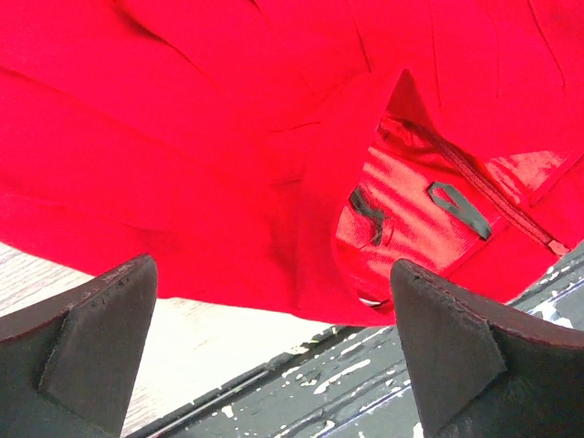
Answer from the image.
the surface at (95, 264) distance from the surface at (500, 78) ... 0.305 metres
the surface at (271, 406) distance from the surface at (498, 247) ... 0.208 metres
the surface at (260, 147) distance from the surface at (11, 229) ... 0.177 metres
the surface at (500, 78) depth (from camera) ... 0.266 metres
